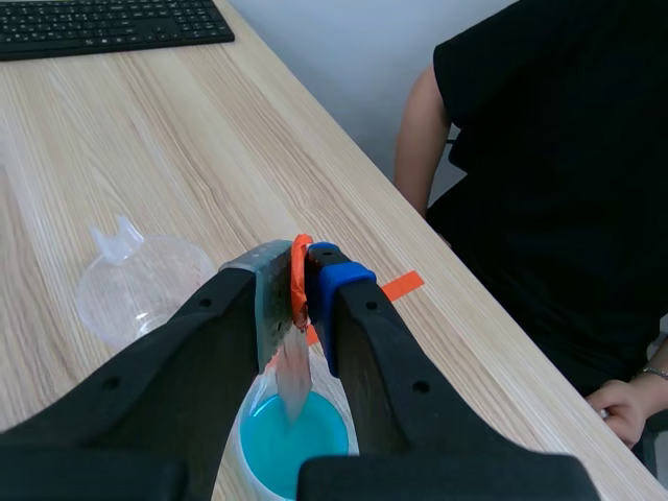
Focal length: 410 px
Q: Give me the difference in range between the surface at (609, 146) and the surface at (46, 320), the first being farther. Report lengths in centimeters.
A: 15.0
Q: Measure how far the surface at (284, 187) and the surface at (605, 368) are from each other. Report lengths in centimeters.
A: 56.2
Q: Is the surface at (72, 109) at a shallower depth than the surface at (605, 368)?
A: yes
